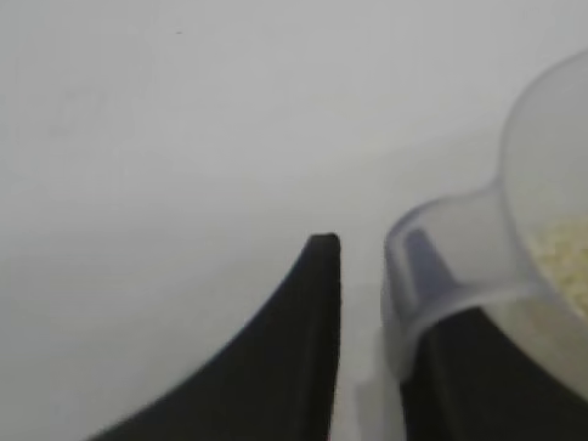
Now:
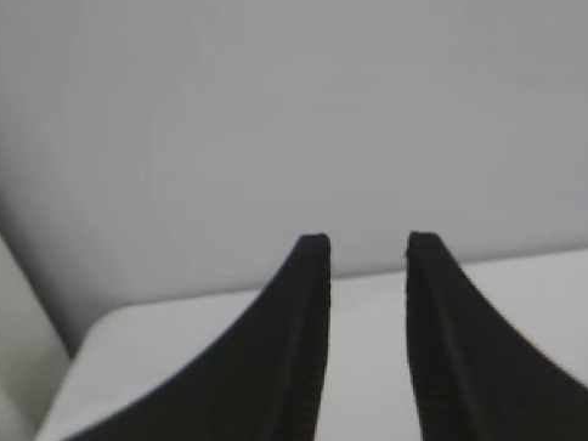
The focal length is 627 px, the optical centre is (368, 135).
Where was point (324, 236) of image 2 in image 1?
on the gripper
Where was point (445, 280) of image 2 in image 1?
on the gripper
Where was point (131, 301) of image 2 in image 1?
out of view
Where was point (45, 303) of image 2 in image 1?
out of view
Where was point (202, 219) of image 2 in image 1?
out of view
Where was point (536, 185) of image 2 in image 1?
out of view
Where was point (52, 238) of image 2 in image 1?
out of view
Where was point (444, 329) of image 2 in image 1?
on the gripper
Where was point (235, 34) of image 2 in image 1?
out of view
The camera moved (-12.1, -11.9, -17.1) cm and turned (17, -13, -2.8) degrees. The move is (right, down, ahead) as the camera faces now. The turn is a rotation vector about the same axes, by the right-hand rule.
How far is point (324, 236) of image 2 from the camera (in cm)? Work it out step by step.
In image 1: it moves with the camera, so can't triangulate
Estimated depth ≈ 11.6 cm
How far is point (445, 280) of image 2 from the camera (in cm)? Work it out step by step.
In image 1: it moves with the camera, so can't triangulate
Estimated depth ≈ 10.1 cm
